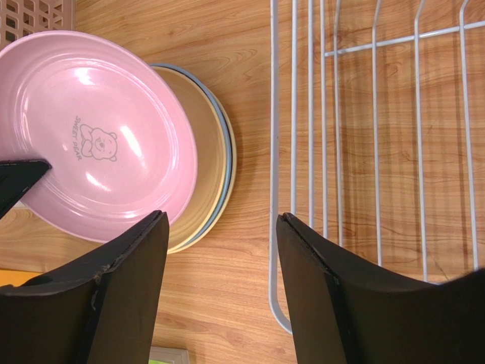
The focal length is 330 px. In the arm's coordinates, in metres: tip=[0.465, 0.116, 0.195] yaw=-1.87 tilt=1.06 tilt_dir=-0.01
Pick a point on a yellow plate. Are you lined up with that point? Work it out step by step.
Yellow plate: at (195, 101)
Going straight down, the gripper lands at: (310, 216)
Offset right in the image: about -0.102 m
Offset up in the image: about 0.117 m
Image right, in the arm's axes = (cos(yaw), sin(yaw)) = (cos(-1.87), sin(-1.87)) = (-0.295, -0.956)
Image up, in the arm's axes = (-sin(yaw), cos(yaw)) = (0.956, -0.295)
Move = offset right * image right + offset up * image up = -0.102 * (-0.295, -0.956) + 0.117 * (0.956, -0.295) = (0.142, 0.063) m
Target = tip + move = (0.465, 0.116) + (0.142, 0.063) = (0.607, 0.179) m
Distance to move = sqrt(0.142^2 + 0.063^2) = 0.155 m
Lined up (within 0.02 m)? 0.155 >= 0.02, so no
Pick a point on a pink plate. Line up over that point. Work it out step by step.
Pink plate: at (78, 107)
Going straight down, the gripper lands at: (310, 216)
Offset right in the image: about -0.175 m
Offset up in the image: about 0.099 m
Image right, in the arm's axes = (cos(yaw), sin(yaw)) = (cos(-1.87), sin(-1.87)) = (-0.295, -0.956)
Image up, in the arm's axes = (-sin(yaw), cos(yaw)) = (0.956, -0.295)
Move = offset right * image right + offset up * image up = -0.175 * (-0.295, -0.956) + 0.099 * (0.956, -0.295) = (0.146, 0.138) m
Target = tip + move = (0.465, 0.116) + (0.146, 0.138) = (0.611, 0.254) m
Distance to move = sqrt(0.146^2 + 0.138^2) = 0.201 m
Lined up before moving (within 0.02 m)? 0.201 >= 0.02, so no
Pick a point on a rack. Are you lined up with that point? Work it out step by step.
Rack: at (428, 186)
Going straight down, the gripper lands at: (310, 216)
Offset right in the image: about 0.096 m
Offset up in the image: about 0.023 m
Image right, in the arm's axes = (cos(yaw), sin(yaw)) = (cos(-1.87), sin(-1.87)) = (-0.295, -0.956)
Image up, in the arm's axes = (-sin(yaw), cos(yaw)) = (0.956, -0.295)
Move = offset right * image right + offset up * image up = 0.096 * (-0.295, -0.956) + 0.023 * (0.956, -0.295) = (-0.006, -0.099) m
Target = tip + move = (0.465, 0.116) + (-0.006, -0.099) = (0.459, 0.017) m
Distance to move = sqrt((-0.006)^2 + (-0.099)^2) = 0.099 m
Lined up (within 0.02 m)? 0.099 >= 0.02, so no
